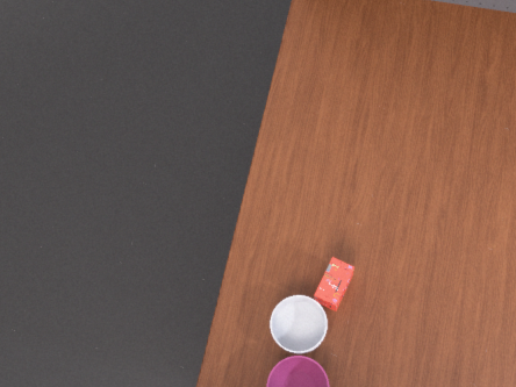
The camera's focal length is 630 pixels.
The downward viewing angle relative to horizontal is 70 degrees.
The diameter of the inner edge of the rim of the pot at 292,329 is 9.7 cm.
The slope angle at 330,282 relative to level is 0 degrees.
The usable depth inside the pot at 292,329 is 4.3 cm.
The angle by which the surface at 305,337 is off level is 0 degrees.
